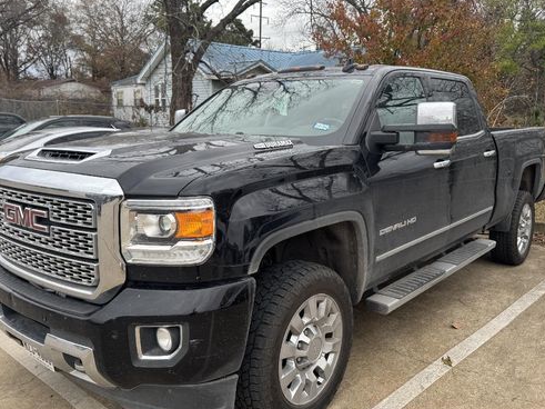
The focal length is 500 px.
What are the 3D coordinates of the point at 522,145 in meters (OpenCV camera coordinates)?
(2.63, -0.63, 5.23)

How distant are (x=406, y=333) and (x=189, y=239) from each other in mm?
2415

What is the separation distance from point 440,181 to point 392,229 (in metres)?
0.78

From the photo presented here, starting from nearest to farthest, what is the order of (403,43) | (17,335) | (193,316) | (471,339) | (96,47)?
(193,316)
(17,335)
(471,339)
(403,43)
(96,47)

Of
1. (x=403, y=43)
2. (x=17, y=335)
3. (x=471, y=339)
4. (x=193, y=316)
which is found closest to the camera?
(x=193, y=316)

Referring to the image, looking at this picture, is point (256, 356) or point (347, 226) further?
point (347, 226)

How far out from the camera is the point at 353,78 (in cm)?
355

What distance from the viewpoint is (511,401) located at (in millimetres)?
2979

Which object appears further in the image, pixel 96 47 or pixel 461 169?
pixel 96 47

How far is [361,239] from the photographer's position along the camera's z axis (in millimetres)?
2975

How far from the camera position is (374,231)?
3.07 meters

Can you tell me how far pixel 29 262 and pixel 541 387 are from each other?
3118 millimetres

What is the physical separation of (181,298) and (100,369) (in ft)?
1.55

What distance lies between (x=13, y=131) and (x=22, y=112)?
15491 millimetres

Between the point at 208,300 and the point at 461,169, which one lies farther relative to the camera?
the point at 461,169

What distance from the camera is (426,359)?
3.51 metres

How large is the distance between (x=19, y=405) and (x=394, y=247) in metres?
2.52

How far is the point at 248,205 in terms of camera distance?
7.58 ft

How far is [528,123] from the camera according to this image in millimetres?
18833

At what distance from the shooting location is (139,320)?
6.98ft

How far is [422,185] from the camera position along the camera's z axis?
3.55 m

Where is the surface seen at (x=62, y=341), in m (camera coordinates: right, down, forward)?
(-0.94, 0.62, 2.27)

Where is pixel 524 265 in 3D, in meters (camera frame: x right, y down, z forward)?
(2.89, 0.69, 5.68)
